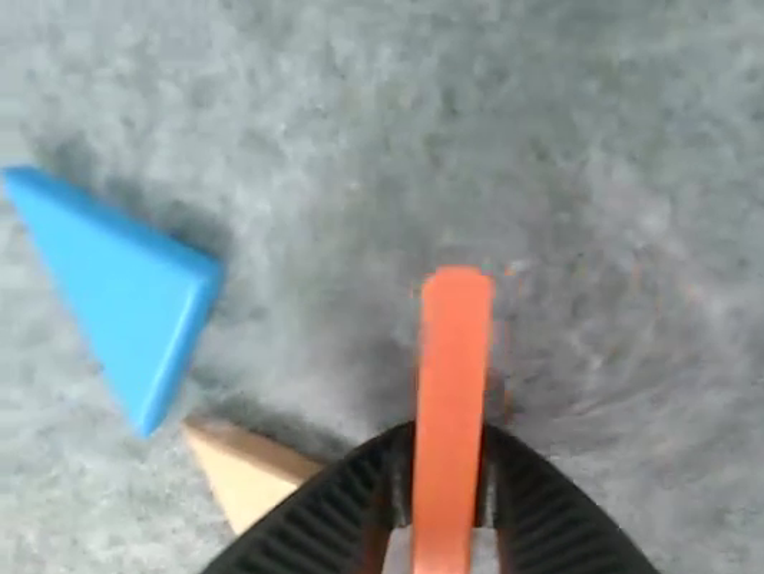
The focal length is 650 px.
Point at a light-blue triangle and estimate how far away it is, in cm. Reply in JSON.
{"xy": [122, 307], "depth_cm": 10.5}
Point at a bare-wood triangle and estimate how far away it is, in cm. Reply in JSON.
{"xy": [244, 467], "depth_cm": 11.6}
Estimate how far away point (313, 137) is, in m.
0.103
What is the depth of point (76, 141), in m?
0.106
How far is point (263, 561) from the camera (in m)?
0.088
